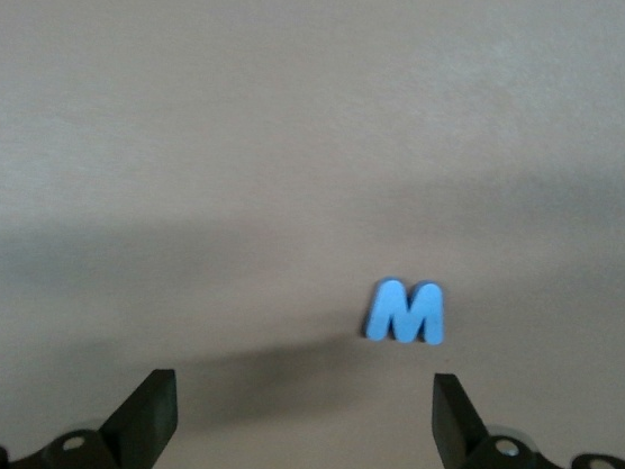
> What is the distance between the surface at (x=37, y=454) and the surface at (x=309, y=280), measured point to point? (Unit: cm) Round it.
13 cm
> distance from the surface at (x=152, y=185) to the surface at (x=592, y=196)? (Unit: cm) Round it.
22 cm
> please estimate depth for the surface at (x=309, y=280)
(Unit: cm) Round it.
22 cm
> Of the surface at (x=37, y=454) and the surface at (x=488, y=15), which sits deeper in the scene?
The surface at (x=488, y=15)
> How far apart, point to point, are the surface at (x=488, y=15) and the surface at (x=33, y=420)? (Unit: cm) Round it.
30 cm
